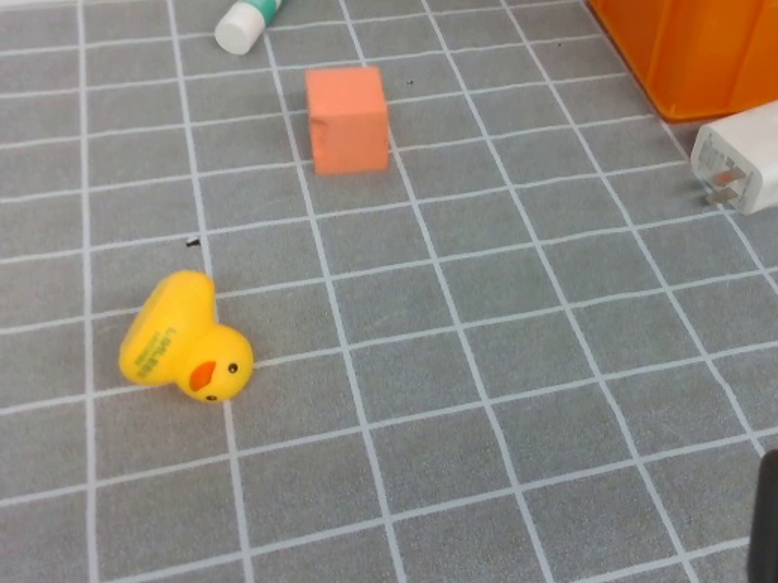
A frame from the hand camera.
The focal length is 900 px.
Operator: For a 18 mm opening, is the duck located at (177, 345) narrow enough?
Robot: no
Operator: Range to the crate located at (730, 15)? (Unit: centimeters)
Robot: It's about 44.5 cm away.
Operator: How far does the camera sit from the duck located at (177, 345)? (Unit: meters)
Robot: Somewhere near 0.329 m.
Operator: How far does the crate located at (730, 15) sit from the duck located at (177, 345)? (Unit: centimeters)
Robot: Close to 30.1 cm.
